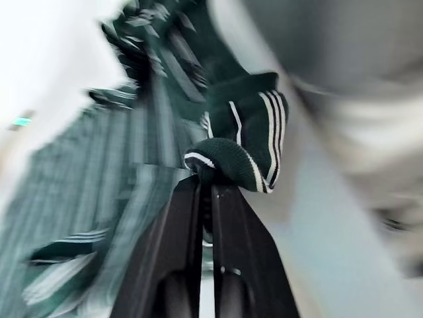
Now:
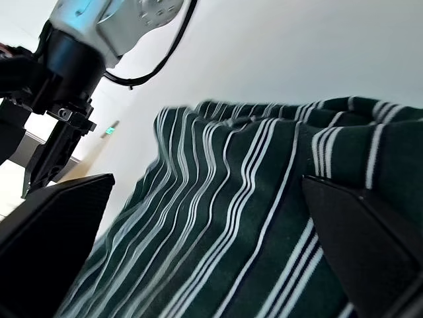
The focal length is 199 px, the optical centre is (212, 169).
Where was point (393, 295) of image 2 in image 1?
on the gripper
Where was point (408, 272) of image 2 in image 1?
on the gripper
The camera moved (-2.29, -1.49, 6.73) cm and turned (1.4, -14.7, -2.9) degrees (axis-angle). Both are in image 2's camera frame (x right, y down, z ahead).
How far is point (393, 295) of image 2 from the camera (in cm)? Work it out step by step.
Match in image 1: it moves with the camera, so can't triangulate
Estimated depth: about 4.7 cm
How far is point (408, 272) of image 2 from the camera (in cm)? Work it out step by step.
Match in image 1: it moves with the camera, so can't triangulate
Estimated depth: about 4.4 cm
